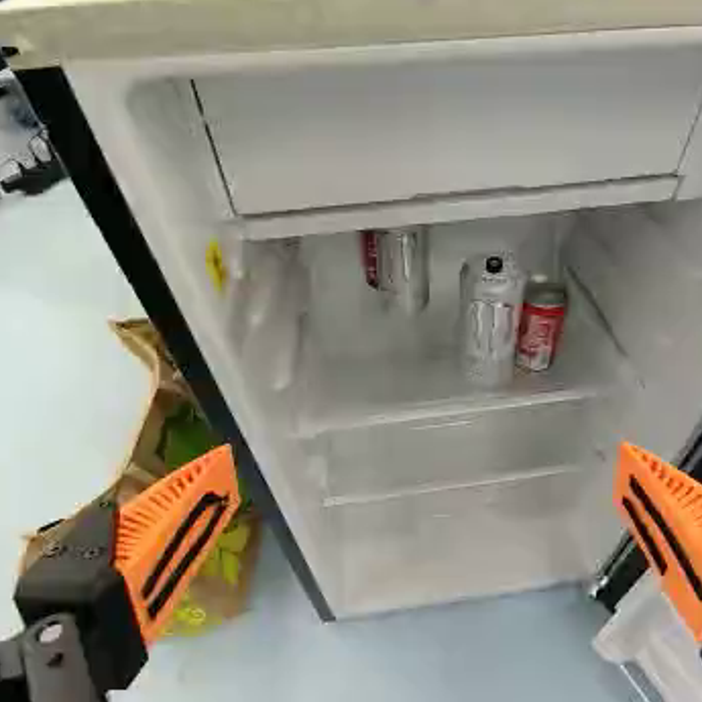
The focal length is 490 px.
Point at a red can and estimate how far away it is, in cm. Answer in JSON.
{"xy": [542, 326], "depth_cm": 52.4}
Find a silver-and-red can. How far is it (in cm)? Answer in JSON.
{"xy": [401, 267], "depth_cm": 58.6}
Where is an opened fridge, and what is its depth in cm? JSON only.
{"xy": [481, 11], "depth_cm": 19.7}
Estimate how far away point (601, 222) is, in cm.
60.1
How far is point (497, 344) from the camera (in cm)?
51.1
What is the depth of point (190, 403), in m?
0.756
